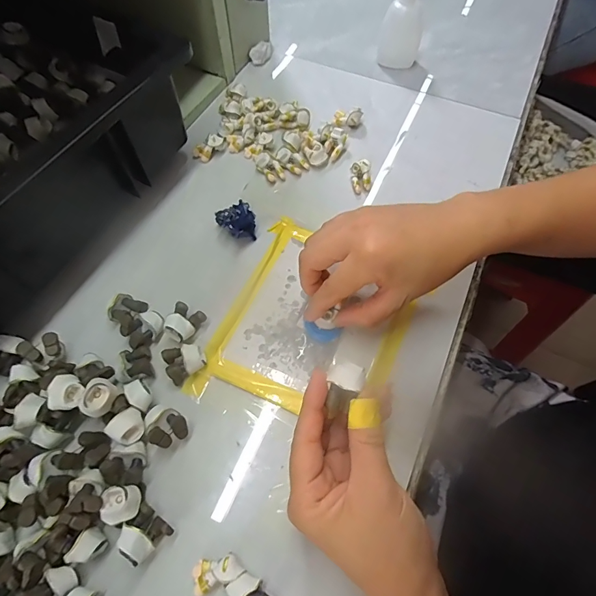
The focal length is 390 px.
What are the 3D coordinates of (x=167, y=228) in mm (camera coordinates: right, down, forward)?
(-119, -64, 357)

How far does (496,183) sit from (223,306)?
0.941ft

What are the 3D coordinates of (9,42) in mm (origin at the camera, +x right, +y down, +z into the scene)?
(-272, -241, 369)

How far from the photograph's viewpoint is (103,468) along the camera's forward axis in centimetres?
24.5

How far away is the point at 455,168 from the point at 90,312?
36.3 cm

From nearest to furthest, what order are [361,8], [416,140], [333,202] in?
[333,202] < [416,140] < [361,8]

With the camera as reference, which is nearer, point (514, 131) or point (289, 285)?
point (289, 285)

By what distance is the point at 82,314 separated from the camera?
0.32 metres

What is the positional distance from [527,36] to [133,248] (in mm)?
535

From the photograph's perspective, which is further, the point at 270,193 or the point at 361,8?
the point at 361,8

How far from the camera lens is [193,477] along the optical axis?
10.35 inches

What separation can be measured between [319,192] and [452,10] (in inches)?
13.56

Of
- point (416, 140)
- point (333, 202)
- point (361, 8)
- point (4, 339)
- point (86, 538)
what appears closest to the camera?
point (86, 538)

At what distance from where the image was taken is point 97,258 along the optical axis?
1.158 ft

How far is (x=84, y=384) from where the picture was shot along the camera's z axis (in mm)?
261

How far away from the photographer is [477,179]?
0.38m

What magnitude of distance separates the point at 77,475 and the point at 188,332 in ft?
0.37

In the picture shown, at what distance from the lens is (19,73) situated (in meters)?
0.38

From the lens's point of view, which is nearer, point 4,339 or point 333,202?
point 4,339

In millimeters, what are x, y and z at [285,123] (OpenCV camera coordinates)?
(-13, -180, 404)

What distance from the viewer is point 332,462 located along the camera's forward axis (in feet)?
0.78

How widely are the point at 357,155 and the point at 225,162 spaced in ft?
0.44

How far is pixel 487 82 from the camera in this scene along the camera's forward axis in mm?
447
